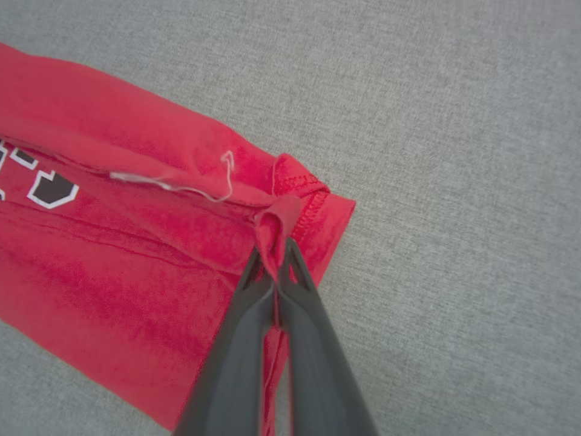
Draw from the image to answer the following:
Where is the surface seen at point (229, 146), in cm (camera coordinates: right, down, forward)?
(-3.1, -3.6, 15.1)

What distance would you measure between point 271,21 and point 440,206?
0.14 meters

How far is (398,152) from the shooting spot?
0.16m

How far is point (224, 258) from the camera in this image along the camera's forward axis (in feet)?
0.46

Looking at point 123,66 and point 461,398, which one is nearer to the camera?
point 461,398

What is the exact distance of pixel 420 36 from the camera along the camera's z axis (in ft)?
0.57

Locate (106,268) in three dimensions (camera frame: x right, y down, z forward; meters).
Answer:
(-0.096, 0.027, 0.147)

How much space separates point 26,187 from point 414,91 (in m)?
0.23

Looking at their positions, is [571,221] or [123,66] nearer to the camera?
[571,221]

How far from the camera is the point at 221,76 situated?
169mm

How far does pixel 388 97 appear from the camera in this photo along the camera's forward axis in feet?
0.54

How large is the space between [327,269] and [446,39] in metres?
0.15

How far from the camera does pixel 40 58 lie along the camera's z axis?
16.4cm

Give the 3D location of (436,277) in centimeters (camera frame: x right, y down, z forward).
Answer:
(6.8, 2.8, 14.6)

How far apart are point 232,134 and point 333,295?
96mm

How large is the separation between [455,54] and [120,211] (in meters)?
0.20

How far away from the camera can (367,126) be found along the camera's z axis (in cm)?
16.1

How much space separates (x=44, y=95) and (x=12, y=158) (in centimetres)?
4.2

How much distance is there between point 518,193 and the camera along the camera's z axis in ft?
0.50

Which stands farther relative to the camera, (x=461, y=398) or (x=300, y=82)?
(x=300, y=82)

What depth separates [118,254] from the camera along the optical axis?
0.15 m
